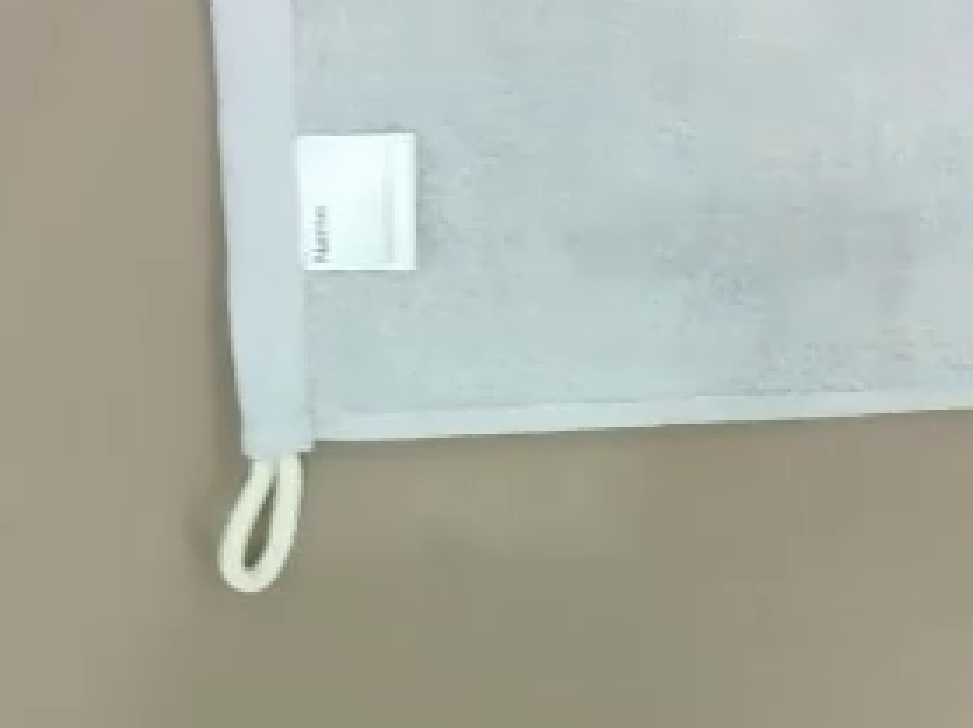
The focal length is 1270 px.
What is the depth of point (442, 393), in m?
0.30
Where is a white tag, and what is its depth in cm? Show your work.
Location: (358, 180)
Edge pixels: (357, 138), (357, 271)
Span in pixels = 271 - 138 = 133 px
Physical span ≈ 3.1 cm
Distance = focal length * physical span / span in pixels = 1270 * 3.1 / 133 = 29.6 cm
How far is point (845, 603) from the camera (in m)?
0.35
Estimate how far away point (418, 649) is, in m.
0.33
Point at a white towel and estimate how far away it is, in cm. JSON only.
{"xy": [848, 40], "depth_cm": 28.6}
